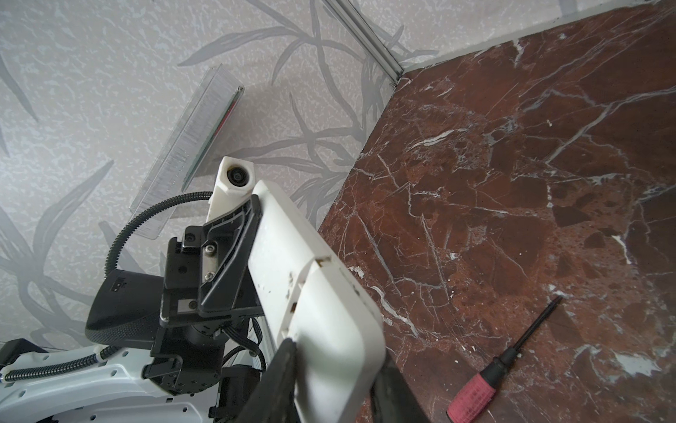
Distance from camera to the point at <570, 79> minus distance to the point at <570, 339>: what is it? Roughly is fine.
How much farther the point at <570, 79> is than the point at <570, 339> from the camera: 0.09m.
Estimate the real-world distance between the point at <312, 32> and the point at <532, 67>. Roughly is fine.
The direct distance between the point at <312, 32> and the point at <532, 67> works out to 0.48m.
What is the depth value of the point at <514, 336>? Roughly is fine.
Relative to the camera, the point at <514, 336> sits at a depth of 0.25m.
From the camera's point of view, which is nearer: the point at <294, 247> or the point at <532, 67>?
Comparing how far the point at <294, 247> and the point at <532, 67> are from the camera, the nearer is the point at <294, 247>.
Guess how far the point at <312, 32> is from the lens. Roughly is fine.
Relative to the camera, the point at <312, 32> sits at a depth of 0.60m.
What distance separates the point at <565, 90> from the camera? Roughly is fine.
The camera sees the point at <565, 90> at a depth of 0.31m.
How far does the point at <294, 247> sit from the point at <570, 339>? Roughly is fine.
The estimated distance from the point at <294, 247> to the point at <570, 339> is 0.28m.
